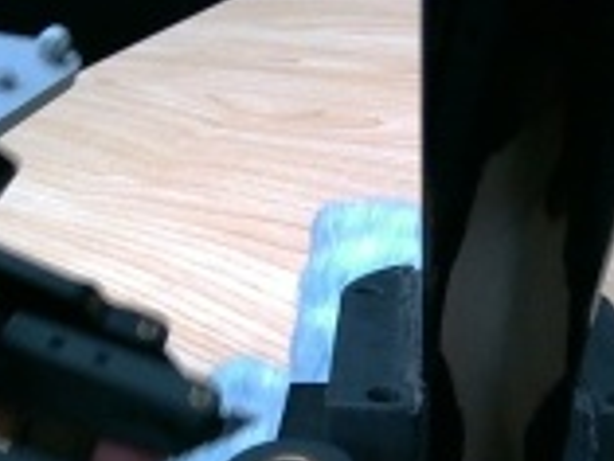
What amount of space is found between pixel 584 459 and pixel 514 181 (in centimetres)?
2.9

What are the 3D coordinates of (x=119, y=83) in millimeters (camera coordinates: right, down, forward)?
(-123, -97, 599)

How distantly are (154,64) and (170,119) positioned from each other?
112 millimetres

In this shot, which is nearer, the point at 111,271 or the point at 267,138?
the point at 111,271

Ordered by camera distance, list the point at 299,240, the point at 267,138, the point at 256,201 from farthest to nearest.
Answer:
1. the point at 267,138
2. the point at 256,201
3. the point at 299,240

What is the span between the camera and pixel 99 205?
437 millimetres

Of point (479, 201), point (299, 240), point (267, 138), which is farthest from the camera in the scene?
point (267, 138)

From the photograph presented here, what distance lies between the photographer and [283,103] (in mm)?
496

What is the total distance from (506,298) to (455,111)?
0.017 metres

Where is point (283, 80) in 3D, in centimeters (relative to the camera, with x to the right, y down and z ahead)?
(-1.2, -9.0, 53.0)

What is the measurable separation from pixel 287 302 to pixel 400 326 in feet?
0.741

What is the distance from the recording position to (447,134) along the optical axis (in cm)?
6.2

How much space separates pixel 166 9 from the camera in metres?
1.376

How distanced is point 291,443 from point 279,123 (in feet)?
1.319

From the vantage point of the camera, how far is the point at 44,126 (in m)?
0.555

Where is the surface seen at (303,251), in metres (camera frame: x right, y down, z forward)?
(-0.001, 0.009, 0.347)

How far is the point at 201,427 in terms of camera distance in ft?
0.612

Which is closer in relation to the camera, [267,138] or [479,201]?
[479,201]

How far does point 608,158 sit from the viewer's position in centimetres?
6.0

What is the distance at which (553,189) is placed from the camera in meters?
0.062

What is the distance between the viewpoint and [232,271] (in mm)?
348

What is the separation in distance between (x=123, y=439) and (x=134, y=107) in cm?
38.7
